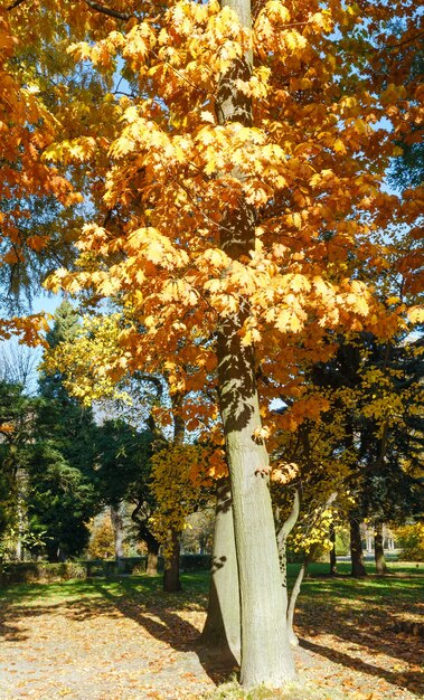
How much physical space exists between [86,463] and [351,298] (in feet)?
82.0

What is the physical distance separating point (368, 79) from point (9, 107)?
5967mm

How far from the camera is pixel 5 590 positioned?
69.1 ft

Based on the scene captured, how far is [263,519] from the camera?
5.54 m

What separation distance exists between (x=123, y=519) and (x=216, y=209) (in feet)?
138

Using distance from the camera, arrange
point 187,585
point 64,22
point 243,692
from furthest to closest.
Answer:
point 187,585 → point 64,22 → point 243,692

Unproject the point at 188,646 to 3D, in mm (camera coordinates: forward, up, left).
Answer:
(9586, -5027, 398)

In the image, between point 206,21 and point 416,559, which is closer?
point 206,21

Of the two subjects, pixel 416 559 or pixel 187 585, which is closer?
pixel 187 585

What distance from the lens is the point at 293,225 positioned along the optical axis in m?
6.39

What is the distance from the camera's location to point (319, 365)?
671 inches

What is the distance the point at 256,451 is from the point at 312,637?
634 centimetres

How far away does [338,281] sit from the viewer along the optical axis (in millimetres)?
8930

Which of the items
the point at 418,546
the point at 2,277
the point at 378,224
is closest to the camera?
the point at 378,224

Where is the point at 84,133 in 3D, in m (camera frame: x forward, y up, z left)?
(7.63, 2.92, 1.72)

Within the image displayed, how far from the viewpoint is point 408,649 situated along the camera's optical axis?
908cm

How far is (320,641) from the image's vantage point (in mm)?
9891

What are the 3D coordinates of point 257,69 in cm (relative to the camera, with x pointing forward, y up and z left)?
(581, 287, -47)

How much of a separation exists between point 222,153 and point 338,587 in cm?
1789

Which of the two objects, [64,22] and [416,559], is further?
[416,559]

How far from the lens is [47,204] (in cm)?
1124

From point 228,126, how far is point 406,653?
8155 millimetres

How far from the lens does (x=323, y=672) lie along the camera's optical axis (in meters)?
7.58
